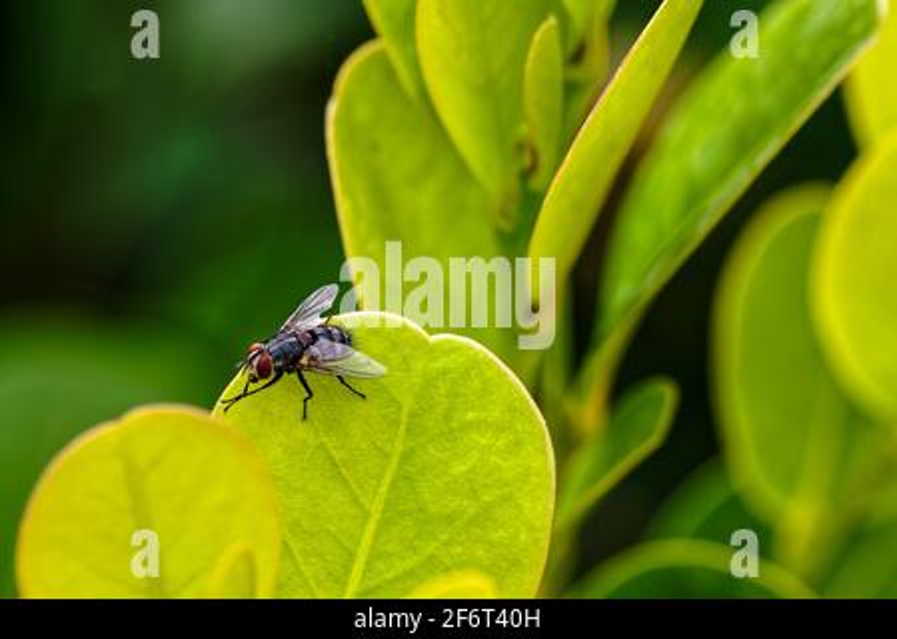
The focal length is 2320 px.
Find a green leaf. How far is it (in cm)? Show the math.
Location: (786, 386)
Edges: (766, 210), (806, 570)
Size in pixels = √((806 - 766)² + (570 - 210)²) = 362 px
True size ≈ 3.2 cm
Distance from the camera = focal length × true size / size in pixels = 2320 × 3.2 / 362 = 20.5 cm
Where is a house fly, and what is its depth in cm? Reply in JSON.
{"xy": [306, 352], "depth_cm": 15.9}
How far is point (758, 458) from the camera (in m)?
0.20
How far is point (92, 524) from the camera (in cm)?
13.2
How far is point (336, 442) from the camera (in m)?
0.14
